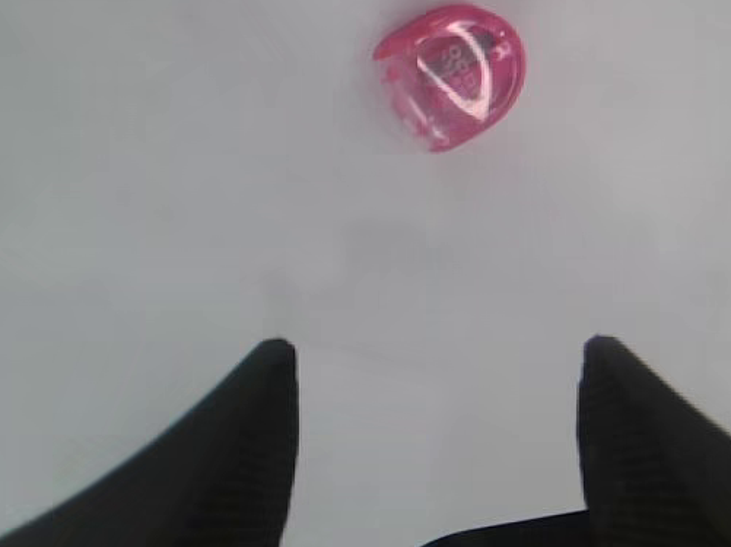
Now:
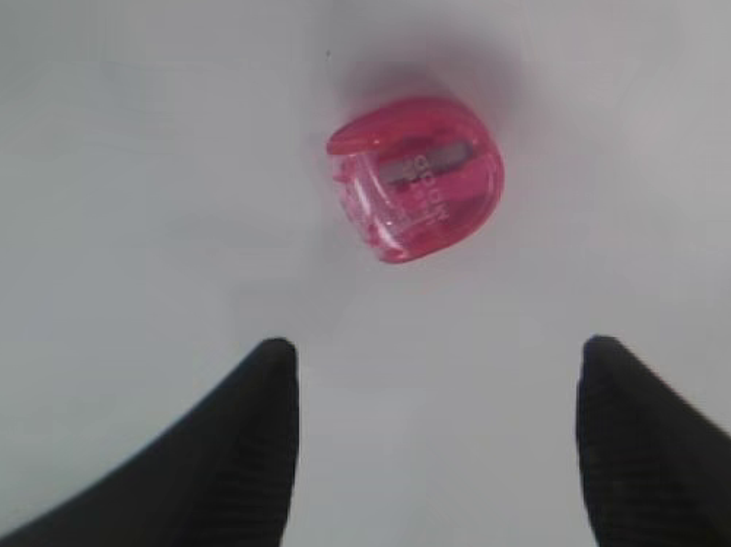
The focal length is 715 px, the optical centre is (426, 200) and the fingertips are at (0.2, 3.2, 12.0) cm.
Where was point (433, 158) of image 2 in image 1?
[465, 50]
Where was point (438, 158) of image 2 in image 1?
[470, 49]
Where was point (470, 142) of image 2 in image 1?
[495, 33]
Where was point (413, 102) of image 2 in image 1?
[442, 8]
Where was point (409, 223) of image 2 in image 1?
[449, 113]
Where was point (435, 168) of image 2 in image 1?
[468, 58]
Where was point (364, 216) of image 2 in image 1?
[410, 111]
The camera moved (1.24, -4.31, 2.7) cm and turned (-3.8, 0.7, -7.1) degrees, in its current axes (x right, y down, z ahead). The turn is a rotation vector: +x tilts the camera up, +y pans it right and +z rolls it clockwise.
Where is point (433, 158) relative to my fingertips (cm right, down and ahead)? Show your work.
Same point in image 1: (465, 50)
Lens distortion: small
Corrected for the turn = (465, 50) rotated by (3.8, -0.7, 7.1) degrees = (478, 6)
Shift in y = 6 − 158 = -152 px
Pixels from centre = 6 − 200 = -194 px
Depth = (focal length × move down − pixels from centre × move ahead) ÷ shift = (715 × (-4.31) − (-194) × 2.7) ÷ (-152) = (-3081.65 − (-523.8)) ÷ (-152) = -2557.85 ÷ (-152) = 16.8 cm
Right of the camera = (x − centre x) × depth ÷ focal length = (433 − 426) × 16.8 ÷ 715 = 0.2 cm
Down from the camera = (y − centre y) × depth ÷ focal length = (158 − 200) × 16.8 ÷ 715 = -1.0 cm
From the fingertips = (right, down, depth) − fingertips = (0.2, -1.0, 16.8) − (0.2, 3.2, 12.0) = (0.0, -4.2, 4.8) cm
Is that point where the fingertips would close? no
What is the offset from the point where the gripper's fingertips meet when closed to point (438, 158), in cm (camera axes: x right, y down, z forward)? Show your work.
Same point in image 1: (470, 49)
Lens distortion: small
Corrected for the turn = (470, 49) rotated by (3.8, -0.7, 7.1) degrees = (483, 5)
Shift in y = 5 − 158 = -153 px
Pixels from centre = 5 − 200 = -195 px
Depth = (focal length × move down − pixels from centre × move ahead) ÷ shift = (715 × (-4.31) − (-195) × 2.7) ÷ (-153) = (-3081.65 − (-526.5)) ÷ (-153) = -2555.15 ÷ (-153) = 16.7 cm
Right of the camera = (x − centre x) × depth ÷ focal length = (438 − 426) × 16.7 ÷ 715 = 0.3 cm
Down from the camera = (y − centre y) × depth ÷ focal length = (158 − 200) × 16.7 ÷ 715 = -1.0 cm
From the fingertips = (right, down, depth) − fingertips = (0.3, -1.0, 16.7) − (0.2, 3.2, 12.0) = (0.1, -4.2, 4.7) cm
Is that point where the fingertips would close? no
